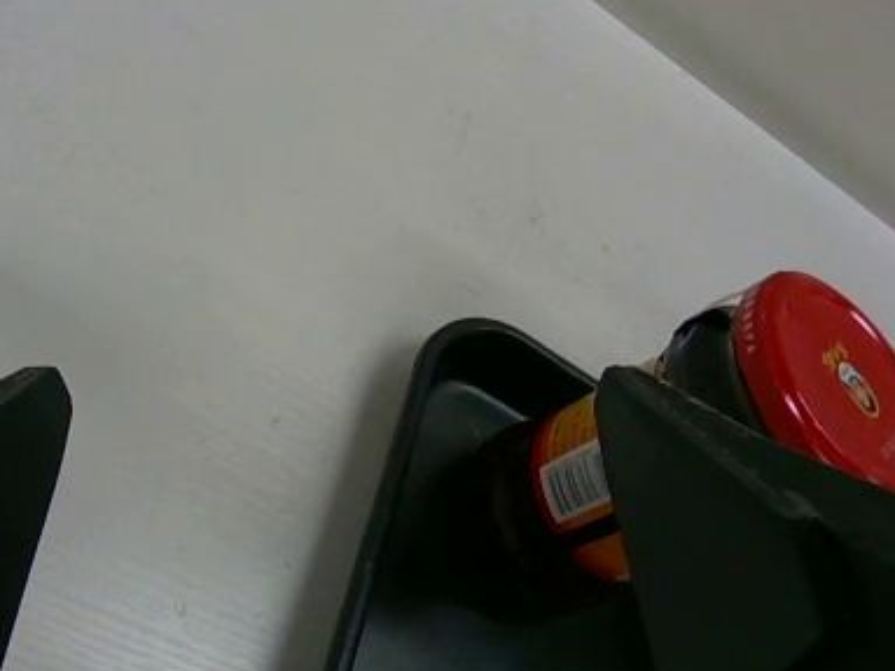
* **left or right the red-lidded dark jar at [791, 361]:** Right
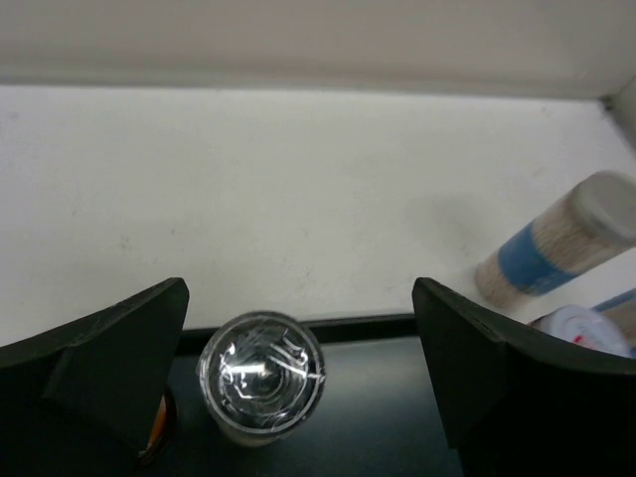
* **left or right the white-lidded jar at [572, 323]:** Right
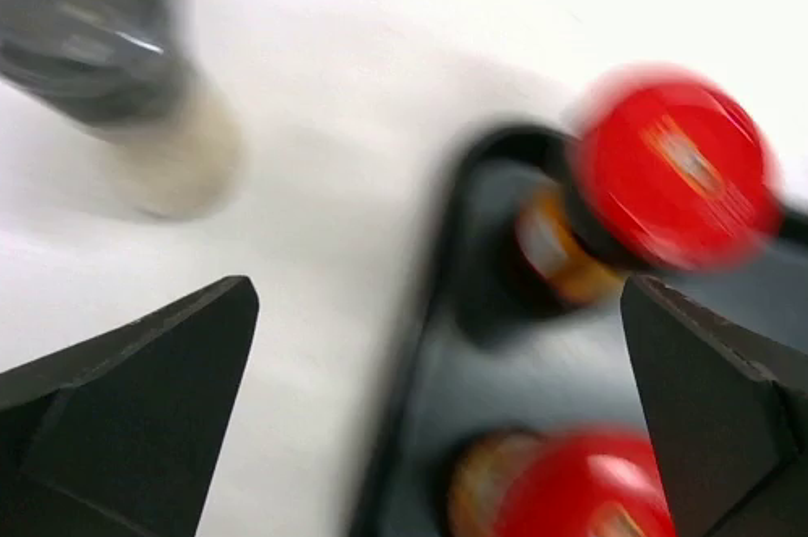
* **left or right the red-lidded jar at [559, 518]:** Right
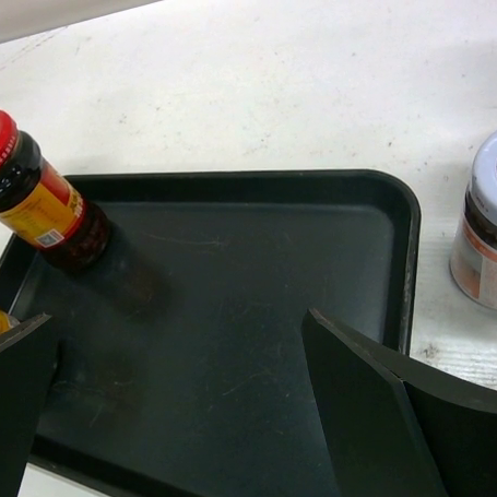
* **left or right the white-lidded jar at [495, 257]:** Right
